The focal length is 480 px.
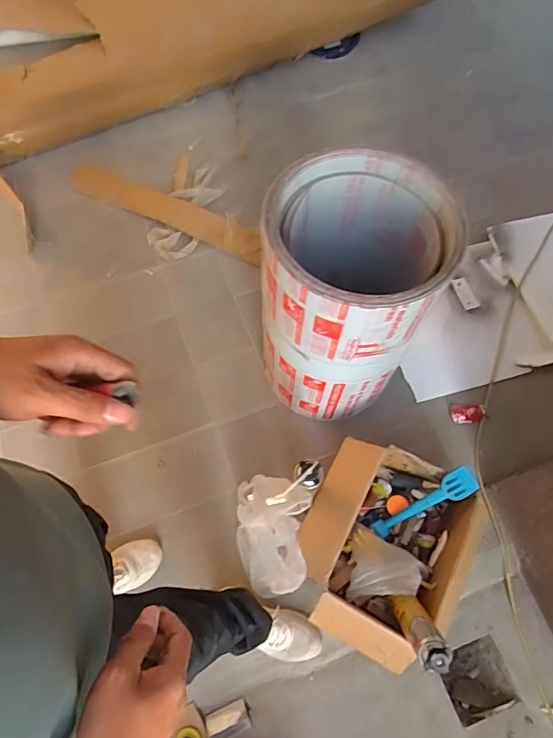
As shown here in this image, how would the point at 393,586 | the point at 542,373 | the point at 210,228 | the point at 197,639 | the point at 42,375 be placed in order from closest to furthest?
the point at 42,375, the point at 197,639, the point at 393,586, the point at 542,373, the point at 210,228

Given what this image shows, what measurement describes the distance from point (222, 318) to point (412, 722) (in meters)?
1.212

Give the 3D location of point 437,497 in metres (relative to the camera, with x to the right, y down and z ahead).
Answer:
(0.395, 0.316, 1.172)

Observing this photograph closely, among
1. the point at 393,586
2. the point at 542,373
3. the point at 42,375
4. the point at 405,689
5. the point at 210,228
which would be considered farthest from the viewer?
the point at 210,228

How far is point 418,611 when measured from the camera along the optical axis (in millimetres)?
1041

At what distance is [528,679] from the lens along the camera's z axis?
46.78 inches

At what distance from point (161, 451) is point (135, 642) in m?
0.966

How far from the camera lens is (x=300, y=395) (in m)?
1.292

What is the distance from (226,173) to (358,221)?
88.1cm

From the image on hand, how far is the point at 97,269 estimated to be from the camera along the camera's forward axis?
164.5cm

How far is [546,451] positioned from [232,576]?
97.0 cm

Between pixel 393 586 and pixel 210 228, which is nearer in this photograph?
pixel 393 586

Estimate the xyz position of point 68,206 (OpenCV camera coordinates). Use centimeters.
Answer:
(-75.2, -58.8, 172.4)

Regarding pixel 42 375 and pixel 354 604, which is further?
pixel 354 604

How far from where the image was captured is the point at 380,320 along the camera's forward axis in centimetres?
86.5

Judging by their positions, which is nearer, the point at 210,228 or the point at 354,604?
the point at 354,604

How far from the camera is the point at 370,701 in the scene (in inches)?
46.03

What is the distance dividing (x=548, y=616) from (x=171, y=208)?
1.682 m

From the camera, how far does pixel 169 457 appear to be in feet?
4.412

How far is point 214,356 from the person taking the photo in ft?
4.916

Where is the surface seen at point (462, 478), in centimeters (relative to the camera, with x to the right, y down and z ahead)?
(44.8, 26.3, 114.8)

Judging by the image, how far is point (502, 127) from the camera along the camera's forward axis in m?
1.745

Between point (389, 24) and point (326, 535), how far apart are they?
211.1 cm
